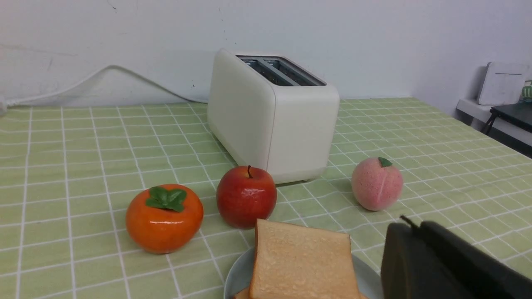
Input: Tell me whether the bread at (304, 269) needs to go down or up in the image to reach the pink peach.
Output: up
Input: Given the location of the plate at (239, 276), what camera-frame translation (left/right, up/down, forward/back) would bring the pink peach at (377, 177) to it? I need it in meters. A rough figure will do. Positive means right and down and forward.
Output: [-0.19, +0.10, -0.14]
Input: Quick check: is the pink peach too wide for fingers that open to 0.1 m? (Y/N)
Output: N
